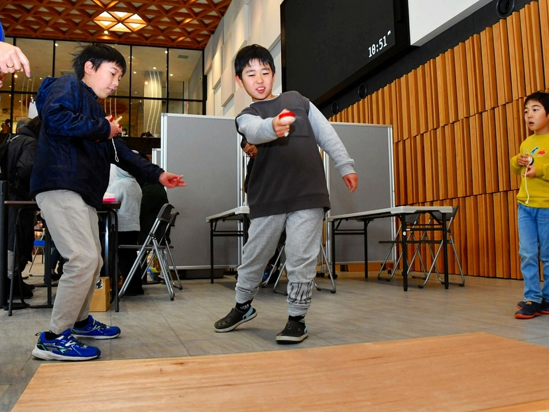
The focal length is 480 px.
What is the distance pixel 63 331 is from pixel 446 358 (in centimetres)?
144

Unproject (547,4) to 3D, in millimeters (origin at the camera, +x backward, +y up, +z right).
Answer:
(-4399, 1869, 2531)

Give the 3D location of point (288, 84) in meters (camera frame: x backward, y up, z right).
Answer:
(-8.93, 2.27, 0.27)

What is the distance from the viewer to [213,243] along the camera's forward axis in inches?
223

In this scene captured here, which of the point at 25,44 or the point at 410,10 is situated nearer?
the point at 410,10

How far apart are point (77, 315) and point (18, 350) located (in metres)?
0.34

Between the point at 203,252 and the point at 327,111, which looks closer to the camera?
the point at 203,252

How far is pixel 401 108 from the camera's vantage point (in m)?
6.49

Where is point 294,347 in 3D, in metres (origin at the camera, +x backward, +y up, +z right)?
(-2.04, -0.60, 0.08)

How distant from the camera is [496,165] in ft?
16.5

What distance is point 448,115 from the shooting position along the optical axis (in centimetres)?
566

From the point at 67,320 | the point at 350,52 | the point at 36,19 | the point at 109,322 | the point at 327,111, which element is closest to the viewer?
the point at 67,320

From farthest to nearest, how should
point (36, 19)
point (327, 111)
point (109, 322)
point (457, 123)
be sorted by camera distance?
point (36, 19)
point (327, 111)
point (457, 123)
point (109, 322)

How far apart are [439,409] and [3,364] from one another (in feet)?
5.19

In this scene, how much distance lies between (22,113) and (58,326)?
15.2 m

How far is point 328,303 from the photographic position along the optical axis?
346cm

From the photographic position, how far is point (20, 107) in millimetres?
14924

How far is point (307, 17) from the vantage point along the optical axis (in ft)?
26.0

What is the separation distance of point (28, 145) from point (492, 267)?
14.9ft

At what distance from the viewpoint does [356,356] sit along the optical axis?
59.3 inches

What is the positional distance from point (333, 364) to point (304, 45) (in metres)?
7.37

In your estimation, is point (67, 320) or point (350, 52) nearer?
point (67, 320)

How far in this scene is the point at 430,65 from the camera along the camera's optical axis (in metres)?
5.85
